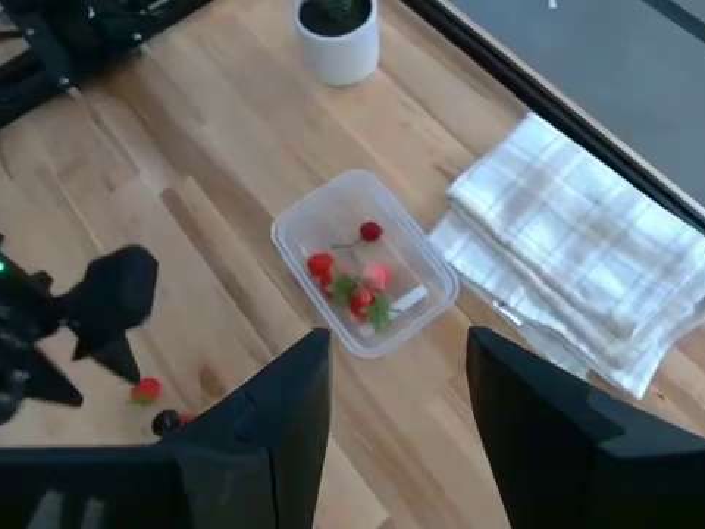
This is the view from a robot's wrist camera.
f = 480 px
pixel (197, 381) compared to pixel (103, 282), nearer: Pixel (103, 282).
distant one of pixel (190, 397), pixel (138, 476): Pixel (190, 397).
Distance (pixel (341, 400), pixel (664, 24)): 188 centimetres.
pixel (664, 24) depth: 164 centimetres.
